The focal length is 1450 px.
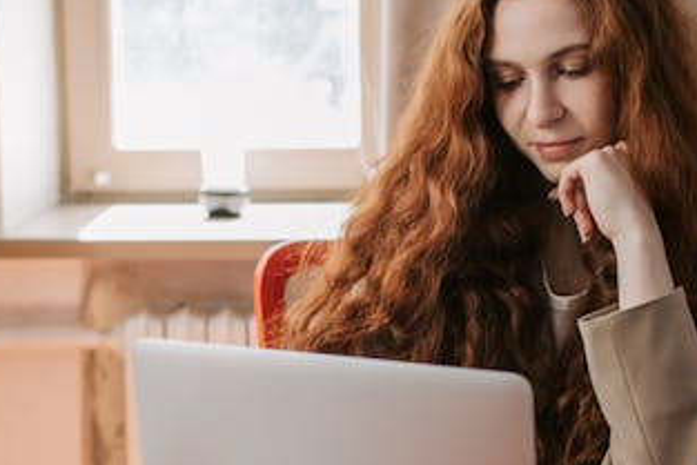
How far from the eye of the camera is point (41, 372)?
2376mm

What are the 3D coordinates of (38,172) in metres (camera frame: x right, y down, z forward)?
(-0.52, -0.10, 2.50)

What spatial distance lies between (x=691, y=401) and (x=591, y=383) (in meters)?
0.20

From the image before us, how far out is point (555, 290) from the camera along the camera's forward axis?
1.60 metres

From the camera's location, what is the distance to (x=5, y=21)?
2339 mm

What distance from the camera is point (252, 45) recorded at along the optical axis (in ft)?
8.33

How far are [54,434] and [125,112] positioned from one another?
582mm

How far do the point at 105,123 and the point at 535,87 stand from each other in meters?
1.18

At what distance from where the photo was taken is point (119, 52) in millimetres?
2560

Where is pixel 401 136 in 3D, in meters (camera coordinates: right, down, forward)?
(0.06, -0.11, 1.67)

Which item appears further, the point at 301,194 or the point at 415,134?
the point at 301,194

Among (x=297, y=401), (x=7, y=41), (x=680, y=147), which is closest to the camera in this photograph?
(x=297, y=401)

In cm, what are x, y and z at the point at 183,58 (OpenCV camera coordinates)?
(-28, -30, 255)

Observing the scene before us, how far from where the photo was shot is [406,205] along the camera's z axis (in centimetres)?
165

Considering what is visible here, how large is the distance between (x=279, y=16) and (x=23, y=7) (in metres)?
0.42

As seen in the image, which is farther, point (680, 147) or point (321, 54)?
point (321, 54)

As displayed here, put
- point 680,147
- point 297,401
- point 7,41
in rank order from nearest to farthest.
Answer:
point 297,401
point 680,147
point 7,41

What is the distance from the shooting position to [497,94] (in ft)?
5.30

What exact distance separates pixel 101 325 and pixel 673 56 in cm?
113

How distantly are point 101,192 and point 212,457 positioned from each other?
1.66m

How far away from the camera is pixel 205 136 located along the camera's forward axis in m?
2.56

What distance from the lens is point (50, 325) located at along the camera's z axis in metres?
2.36
